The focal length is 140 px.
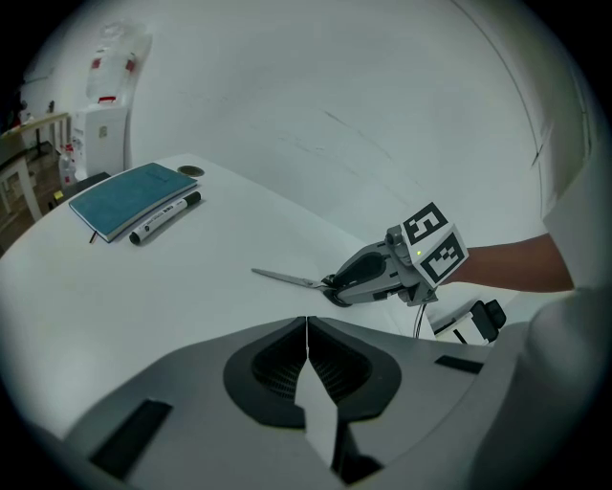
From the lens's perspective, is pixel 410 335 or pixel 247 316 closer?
pixel 247 316

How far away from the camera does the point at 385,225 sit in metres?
0.667

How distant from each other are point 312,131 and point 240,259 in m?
0.542

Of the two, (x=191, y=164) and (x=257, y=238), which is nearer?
(x=257, y=238)

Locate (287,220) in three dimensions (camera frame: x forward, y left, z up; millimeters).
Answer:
(341, 42, 60)

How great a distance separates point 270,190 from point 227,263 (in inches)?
11.81

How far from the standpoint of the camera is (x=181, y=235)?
0.168 meters

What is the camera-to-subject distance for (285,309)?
179mm

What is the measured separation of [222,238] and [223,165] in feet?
1.752

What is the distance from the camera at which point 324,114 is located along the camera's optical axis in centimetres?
42.6

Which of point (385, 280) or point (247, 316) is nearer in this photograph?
point (247, 316)

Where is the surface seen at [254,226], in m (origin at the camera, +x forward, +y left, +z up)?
(0.266, 0.095, 0.037)

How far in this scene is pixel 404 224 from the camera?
0.181m

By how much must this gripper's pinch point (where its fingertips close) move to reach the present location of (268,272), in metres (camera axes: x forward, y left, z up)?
(0.099, 0.062, 0.014)

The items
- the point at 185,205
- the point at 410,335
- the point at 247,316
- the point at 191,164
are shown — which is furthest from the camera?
the point at 191,164

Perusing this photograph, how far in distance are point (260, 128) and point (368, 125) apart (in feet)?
1.371

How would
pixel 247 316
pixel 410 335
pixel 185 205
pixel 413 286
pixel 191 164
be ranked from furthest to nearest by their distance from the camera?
pixel 191 164
pixel 410 335
pixel 185 205
pixel 413 286
pixel 247 316

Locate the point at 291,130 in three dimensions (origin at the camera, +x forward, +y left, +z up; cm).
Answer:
(46.8, 5.2, 44.1)

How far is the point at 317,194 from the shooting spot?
0.608m

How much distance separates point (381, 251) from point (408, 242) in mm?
68

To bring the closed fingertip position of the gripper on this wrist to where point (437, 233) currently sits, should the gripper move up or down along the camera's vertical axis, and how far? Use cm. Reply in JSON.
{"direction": "up", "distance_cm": 6.7}

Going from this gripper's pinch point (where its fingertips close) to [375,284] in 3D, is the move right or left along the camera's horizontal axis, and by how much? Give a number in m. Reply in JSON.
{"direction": "right", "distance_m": 0.093}

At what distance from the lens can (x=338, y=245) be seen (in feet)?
1.253

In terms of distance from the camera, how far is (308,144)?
0.497 meters

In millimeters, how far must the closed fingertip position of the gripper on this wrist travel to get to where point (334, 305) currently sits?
129

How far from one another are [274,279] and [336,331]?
0.449 ft

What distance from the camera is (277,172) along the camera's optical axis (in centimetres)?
56.2
